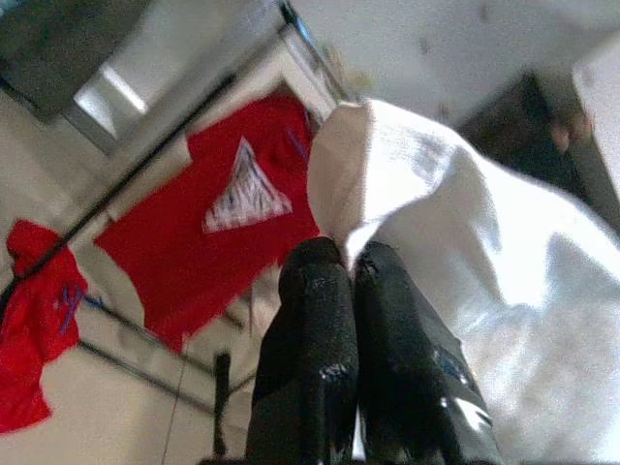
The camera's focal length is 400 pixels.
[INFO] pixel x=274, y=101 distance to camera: 86 cm
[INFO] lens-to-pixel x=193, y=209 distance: 87 cm
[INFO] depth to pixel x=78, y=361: 87 cm
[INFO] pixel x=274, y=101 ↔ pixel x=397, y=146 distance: 83 cm
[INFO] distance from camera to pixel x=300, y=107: 85 cm
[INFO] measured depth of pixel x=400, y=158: 9 cm
